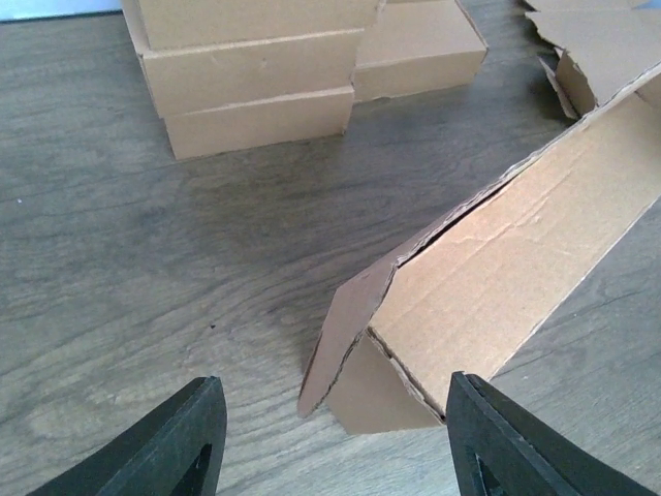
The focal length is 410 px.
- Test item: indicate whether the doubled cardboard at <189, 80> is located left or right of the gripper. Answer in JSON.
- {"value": "left"}
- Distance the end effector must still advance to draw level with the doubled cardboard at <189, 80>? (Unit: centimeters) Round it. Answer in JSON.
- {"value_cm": 27}
